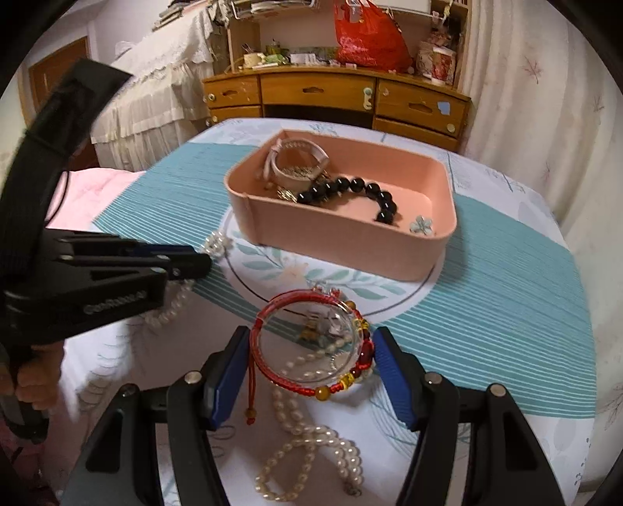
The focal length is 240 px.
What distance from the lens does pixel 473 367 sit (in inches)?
4.81

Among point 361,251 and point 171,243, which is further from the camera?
point 171,243

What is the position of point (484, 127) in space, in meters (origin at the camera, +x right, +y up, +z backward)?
(0.505, 0.412, -0.467)

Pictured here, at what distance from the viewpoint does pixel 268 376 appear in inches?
4.12

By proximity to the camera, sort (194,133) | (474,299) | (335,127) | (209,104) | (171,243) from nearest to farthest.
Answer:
1. (474,299)
2. (171,243)
3. (335,127)
4. (209,104)
5. (194,133)

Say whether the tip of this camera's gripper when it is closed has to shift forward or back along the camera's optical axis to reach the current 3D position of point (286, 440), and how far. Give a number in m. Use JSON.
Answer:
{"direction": "back", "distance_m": 0.025}

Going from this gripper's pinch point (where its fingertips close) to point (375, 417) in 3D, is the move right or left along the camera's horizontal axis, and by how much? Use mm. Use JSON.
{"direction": "right", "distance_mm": 34}

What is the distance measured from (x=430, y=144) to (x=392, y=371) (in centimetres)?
95.0

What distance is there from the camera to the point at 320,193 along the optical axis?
202mm

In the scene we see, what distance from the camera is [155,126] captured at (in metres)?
0.989

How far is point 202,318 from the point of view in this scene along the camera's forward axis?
15.1cm

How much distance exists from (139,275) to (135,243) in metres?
0.070

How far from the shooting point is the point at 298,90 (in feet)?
2.544

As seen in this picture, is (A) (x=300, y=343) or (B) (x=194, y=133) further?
(B) (x=194, y=133)

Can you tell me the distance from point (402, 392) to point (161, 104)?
1.499 metres

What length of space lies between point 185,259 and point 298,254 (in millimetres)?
85

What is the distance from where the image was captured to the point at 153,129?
1.012m

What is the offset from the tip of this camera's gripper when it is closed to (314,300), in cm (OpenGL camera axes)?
(0.0, 1.8, -0.7)

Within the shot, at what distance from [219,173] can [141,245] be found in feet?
0.564

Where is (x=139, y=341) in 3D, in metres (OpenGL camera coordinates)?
(-0.128, -0.055, -0.137)

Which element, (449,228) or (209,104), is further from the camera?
(209,104)

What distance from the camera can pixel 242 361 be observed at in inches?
3.98

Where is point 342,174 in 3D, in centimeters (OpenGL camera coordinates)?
(3.4, 10.4, -25.2)

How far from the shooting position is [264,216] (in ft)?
0.537

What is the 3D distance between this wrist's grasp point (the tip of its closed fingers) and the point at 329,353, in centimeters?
1.8

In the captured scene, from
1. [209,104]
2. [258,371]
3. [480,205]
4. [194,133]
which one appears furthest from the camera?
[194,133]

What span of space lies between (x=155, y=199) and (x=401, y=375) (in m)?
0.317
